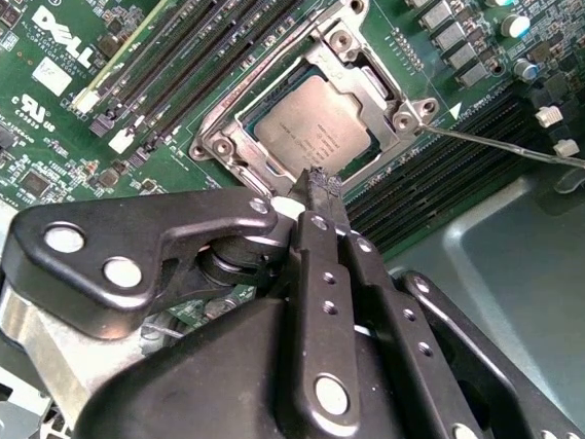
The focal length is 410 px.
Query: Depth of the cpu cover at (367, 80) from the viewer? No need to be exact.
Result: about 173mm
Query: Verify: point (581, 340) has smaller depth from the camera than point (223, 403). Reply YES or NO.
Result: NO
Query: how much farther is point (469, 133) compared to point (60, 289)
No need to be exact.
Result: about 127mm
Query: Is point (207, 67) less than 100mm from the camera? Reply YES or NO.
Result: NO
